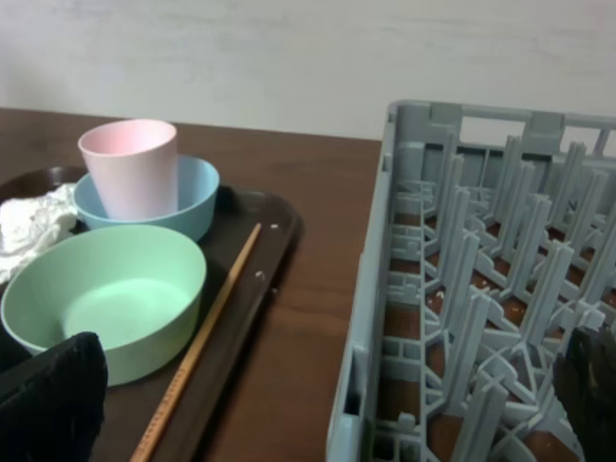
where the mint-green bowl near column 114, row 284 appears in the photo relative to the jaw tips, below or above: Above
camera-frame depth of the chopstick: 9.8 inches
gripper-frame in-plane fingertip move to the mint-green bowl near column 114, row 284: 6.1 inches to the left; 4.9 inches down
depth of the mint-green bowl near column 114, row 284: 13.3 inches
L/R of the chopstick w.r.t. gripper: Left
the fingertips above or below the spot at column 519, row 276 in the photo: Below
